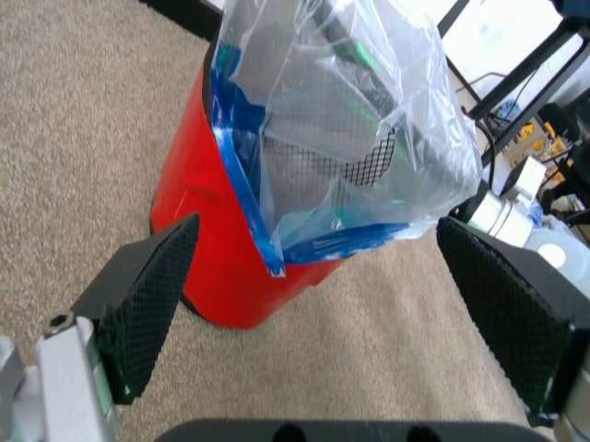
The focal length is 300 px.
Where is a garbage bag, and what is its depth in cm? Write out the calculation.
Location: (345, 137)
Endpoints: (220, 148), (448, 82)
Apparent size = sqrt((448 - 220)**2 + (148 - 82)**2) = 237 px
Physical size ~ 13.2 cm
Depth = focal length * physical size / apparent size = 300 * 13.2 / 237 = 16.7 cm
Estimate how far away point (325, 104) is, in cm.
15.2
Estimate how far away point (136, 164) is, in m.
0.351
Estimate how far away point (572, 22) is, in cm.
97.2
